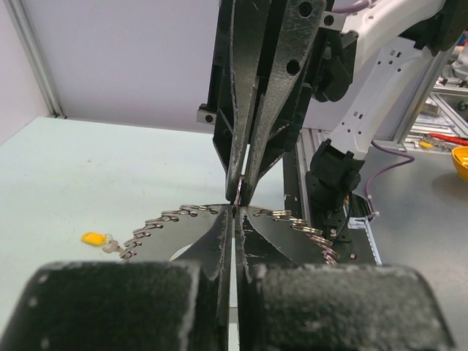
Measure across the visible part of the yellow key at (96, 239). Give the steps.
Physical size ≈ 4.8 cm
Opposite edges: (81, 236), (106, 241)
Size in the image = √((106 - 81)² + (241 - 236)²) = 25 px
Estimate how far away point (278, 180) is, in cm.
67.6
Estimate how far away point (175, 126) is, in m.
0.89
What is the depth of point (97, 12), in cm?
69.8
